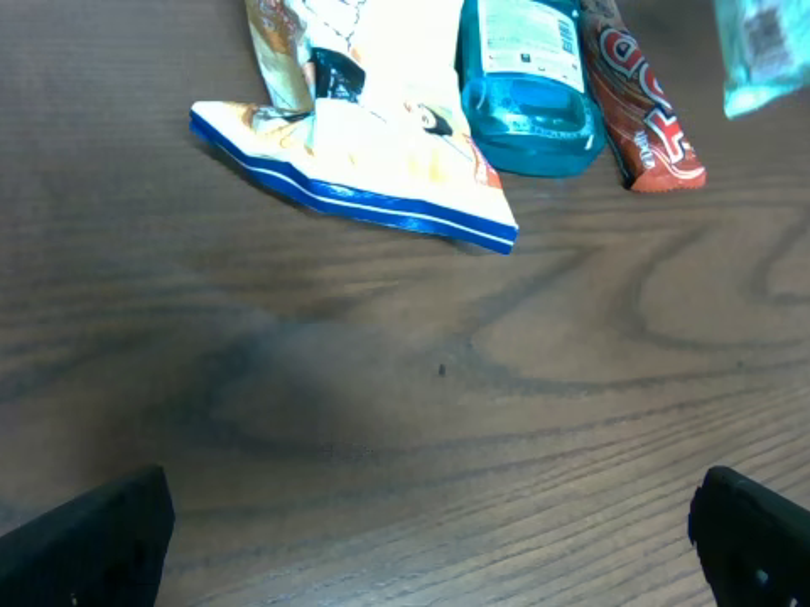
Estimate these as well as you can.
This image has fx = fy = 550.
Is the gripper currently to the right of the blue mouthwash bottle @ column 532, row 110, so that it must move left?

no

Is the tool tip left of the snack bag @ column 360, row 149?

no

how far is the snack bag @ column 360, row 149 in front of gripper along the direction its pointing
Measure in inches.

5.3 inches or so.

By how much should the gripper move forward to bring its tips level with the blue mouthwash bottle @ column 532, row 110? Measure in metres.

Roughly 0.218 metres.

